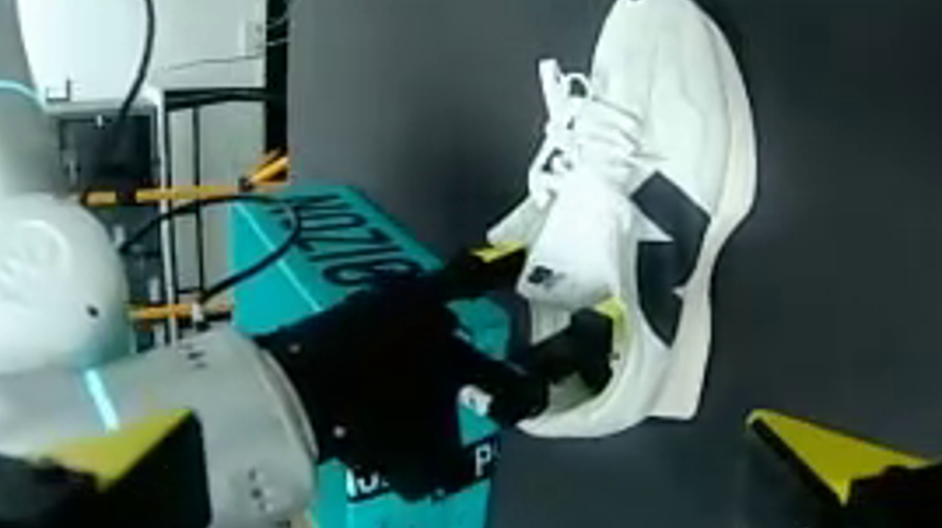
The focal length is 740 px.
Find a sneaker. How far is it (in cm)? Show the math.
Location: (642, 176)
Edges: (530, 191), (723, 243)
Size in pixels = sqrt((723 - 530)^2 + (243 - 191)^2) = 200 px
Real size: about 12.1 cm
Depth = focal length * real size / size in pixels = 740 * 12.1 / 200 = 44.8 cm
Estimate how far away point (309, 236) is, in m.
0.782
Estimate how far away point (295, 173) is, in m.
1.160
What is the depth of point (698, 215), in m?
0.414
